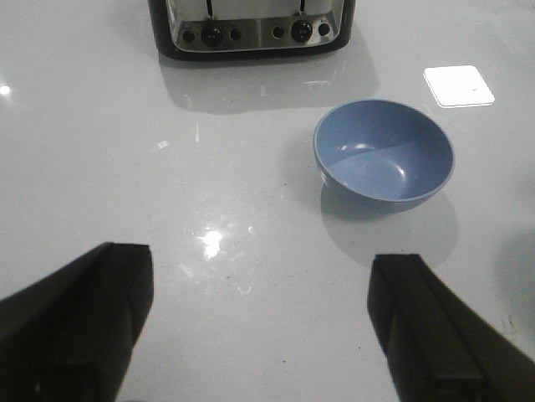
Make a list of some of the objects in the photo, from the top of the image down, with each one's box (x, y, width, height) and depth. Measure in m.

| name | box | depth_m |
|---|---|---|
| silver and black toaster | [149, 0, 206, 59] | 0.523 |
| white square sticker | [424, 65, 71, 43] | 0.549 |
| blue bowl | [313, 100, 141, 113] | 0.463 |

